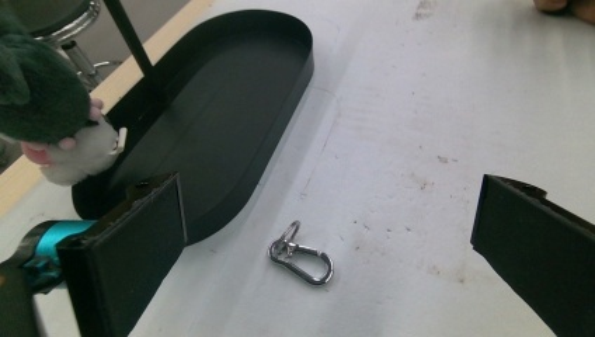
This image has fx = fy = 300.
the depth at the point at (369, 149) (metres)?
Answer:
Its depth is about 0.267 m.
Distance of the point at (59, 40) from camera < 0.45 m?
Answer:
Nope.
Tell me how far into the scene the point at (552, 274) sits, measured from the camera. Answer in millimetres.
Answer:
Around 69 mm.
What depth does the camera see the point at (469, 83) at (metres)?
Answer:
0.304 m from the camera.
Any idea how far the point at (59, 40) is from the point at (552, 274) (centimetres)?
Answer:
About 113.7 cm.
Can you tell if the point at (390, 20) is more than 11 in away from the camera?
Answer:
Yep.
